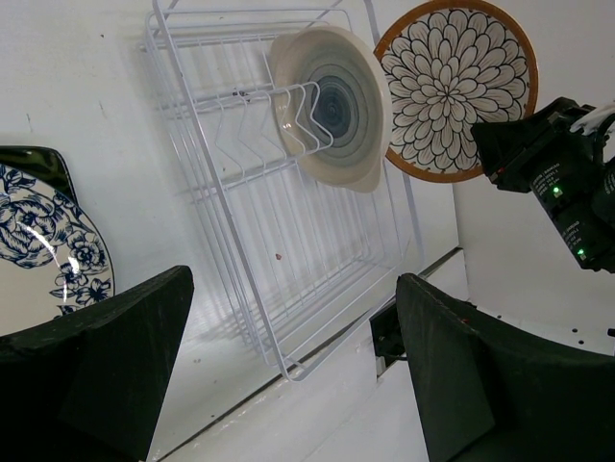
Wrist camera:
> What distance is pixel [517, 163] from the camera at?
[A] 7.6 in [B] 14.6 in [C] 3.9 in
B
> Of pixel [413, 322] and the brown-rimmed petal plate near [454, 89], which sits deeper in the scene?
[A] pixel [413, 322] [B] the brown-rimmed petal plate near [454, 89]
B
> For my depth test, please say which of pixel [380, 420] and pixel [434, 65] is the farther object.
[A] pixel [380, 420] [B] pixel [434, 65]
A
